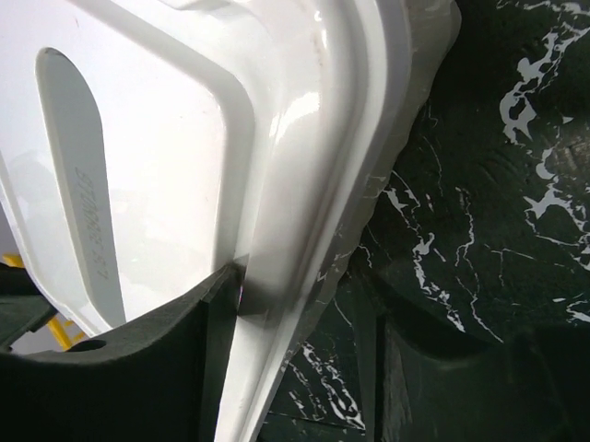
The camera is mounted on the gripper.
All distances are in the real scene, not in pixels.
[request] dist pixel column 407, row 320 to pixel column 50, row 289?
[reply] Around 11.4 in.
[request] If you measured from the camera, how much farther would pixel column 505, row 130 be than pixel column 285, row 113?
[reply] Around 4.4 in.
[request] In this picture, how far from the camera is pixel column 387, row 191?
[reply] Around 10.5 in.
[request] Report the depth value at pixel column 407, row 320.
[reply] Around 3.5 in.
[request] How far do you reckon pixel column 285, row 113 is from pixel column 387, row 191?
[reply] Around 7.3 in.
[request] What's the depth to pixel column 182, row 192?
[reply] Around 5.1 in.
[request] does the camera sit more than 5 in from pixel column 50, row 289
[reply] Yes.
